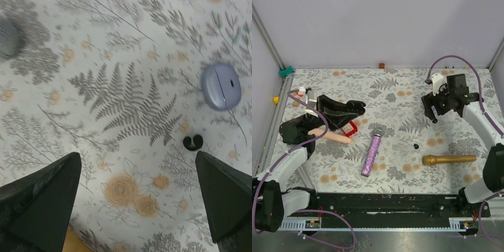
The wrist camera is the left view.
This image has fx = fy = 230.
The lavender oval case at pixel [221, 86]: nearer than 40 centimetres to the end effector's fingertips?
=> yep
